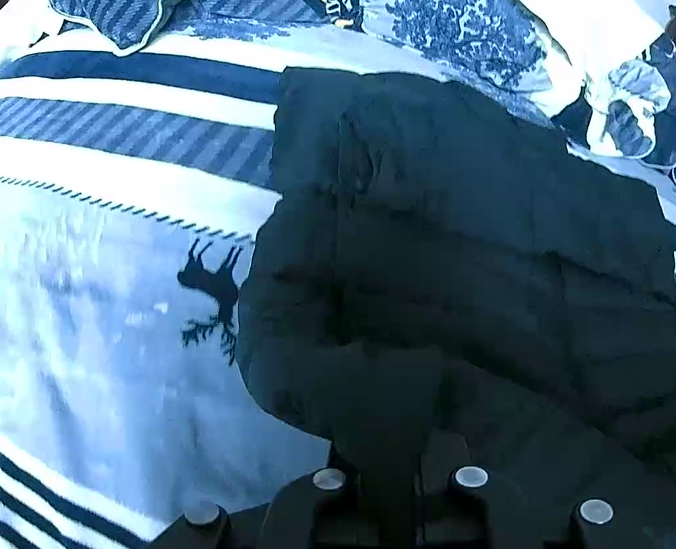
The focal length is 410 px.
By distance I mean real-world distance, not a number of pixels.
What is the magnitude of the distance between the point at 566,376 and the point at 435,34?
0.667 metres

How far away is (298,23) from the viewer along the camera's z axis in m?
0.693

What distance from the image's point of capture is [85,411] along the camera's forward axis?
0.229 meters

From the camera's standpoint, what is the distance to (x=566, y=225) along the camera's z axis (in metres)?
0.354

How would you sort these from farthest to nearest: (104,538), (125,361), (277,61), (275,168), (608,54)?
1. (608,54)
2. (277,61)
3. (275,168)
4. (125,361)
5. (104,538)

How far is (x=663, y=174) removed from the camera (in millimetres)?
728

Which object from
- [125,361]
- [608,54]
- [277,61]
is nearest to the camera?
[125,361]

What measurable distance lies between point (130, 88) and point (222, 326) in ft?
1.345

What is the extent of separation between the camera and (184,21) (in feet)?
2.083

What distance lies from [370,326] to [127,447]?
0.189 meters

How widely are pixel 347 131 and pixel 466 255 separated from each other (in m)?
0.154

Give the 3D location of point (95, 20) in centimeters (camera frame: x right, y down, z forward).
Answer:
(-44.7, -45.0, 52.0)

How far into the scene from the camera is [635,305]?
0.357 m

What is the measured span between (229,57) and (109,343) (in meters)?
0.493

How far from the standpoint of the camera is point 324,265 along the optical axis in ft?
1.015

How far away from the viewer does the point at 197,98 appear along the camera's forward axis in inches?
18.91

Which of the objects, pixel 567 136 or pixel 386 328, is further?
pixel 567 136

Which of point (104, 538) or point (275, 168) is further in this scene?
point (275, 168)

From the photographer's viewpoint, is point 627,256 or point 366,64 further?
point 366,64

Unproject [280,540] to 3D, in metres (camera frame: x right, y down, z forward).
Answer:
(-0.012, 0.048, 0.062)

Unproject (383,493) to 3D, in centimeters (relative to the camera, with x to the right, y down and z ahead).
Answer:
(1.0, 5.1, 8.5)

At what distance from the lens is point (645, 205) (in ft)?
1.385

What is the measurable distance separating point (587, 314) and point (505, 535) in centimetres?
34.6
